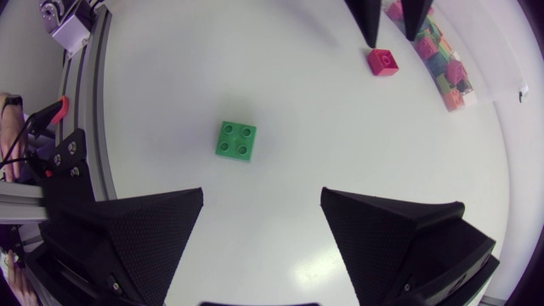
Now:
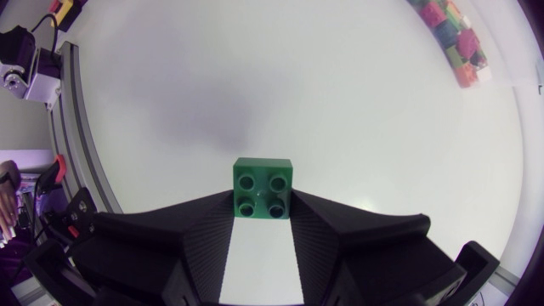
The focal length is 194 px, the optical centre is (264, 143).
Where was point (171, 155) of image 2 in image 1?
[182, 117]
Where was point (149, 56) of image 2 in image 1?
[182, 35]
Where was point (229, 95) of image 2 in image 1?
[249, 77]
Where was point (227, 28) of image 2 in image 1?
[256, 28]
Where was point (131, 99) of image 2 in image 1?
[156, 65]
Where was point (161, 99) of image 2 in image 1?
[186, 70]
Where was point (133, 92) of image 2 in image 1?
[159, 60]
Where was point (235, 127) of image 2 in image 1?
[250, 103]
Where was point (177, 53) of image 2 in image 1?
[209, 38]
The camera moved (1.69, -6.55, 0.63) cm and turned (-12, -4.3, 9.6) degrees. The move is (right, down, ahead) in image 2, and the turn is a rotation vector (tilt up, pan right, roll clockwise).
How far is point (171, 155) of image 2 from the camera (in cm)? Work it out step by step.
In image 1: (182, 117)
Lens distortion: too large to triangulate
Depth by eye: about 18.3 cm
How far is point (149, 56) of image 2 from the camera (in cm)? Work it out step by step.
In image 1: (182, 35)
Lens distortion: too large to triangulate
Depth by eye: about 18.6 cm
